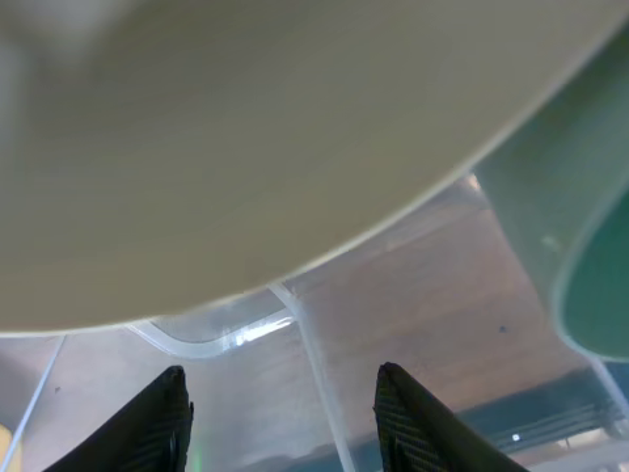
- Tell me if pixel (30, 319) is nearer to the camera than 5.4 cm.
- no
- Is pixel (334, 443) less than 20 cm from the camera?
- no
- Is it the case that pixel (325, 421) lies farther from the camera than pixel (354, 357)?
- yes
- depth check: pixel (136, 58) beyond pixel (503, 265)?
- no
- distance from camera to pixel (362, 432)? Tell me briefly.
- From the viewpoint of this photo, pixel (362, 432) is 32.9 cm away.
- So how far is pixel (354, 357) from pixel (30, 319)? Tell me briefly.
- Measured in 3D, the distance from pixel (354, 357) to pixel (30, 319) is 20.3 cm.
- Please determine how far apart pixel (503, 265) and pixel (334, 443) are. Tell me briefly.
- Going straight from pixel (503, 265) to pixel (334, 443) covers 20.5 cm.
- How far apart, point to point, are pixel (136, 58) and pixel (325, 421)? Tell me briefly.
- Pixel (136, 58) and pixel (325, 421) are 27.0 cm apart.
